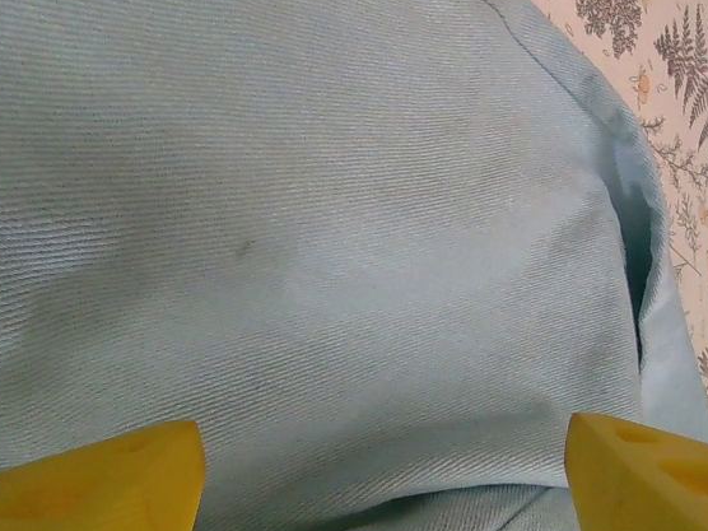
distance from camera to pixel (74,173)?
12.3 cm.
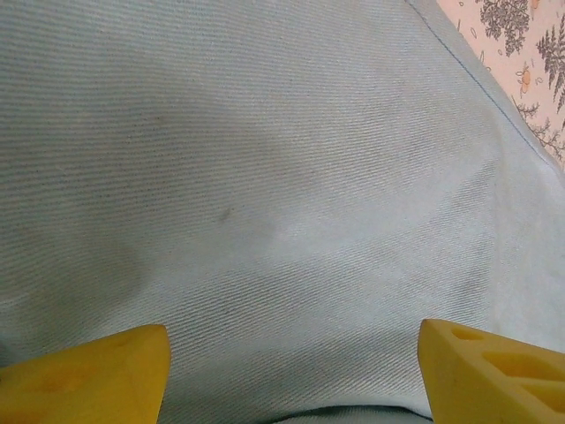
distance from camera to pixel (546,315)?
30.6 cm.
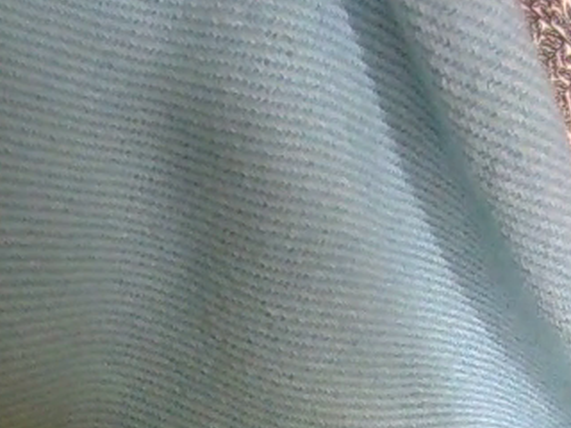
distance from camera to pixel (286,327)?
9.7 cm.
